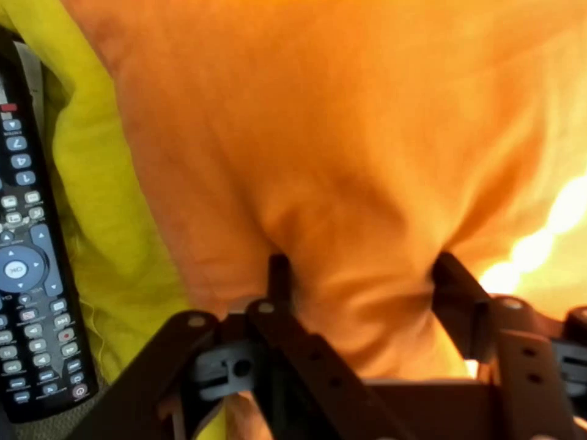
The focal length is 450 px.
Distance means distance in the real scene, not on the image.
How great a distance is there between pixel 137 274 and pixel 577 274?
8.15 inches

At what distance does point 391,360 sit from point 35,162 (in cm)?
19.0

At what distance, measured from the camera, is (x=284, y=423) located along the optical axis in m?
0.10

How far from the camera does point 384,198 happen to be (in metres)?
0.15

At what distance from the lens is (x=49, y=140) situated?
0.23m

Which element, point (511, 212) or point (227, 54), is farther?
point (511, 212)

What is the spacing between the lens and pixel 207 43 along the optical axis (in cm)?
13.6

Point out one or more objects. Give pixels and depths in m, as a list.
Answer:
- pillow [193,110]: 0.144 m
- black RCA remote [9,244]: 0.222 m

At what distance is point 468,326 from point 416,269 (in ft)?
0.08

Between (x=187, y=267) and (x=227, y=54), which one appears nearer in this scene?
(x=227, y=54)

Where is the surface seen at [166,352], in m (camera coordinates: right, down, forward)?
(-0.030, 0.031, 0.103)

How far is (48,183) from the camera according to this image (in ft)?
0.74

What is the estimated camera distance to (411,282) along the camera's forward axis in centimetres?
15.4

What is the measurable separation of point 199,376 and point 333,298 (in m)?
0.06

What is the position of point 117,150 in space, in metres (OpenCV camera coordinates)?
(-0.084, -0.033, 0.213)

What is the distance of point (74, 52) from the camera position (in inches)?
7.71

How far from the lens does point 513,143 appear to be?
0.15m

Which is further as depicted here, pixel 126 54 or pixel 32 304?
pixel 32 304
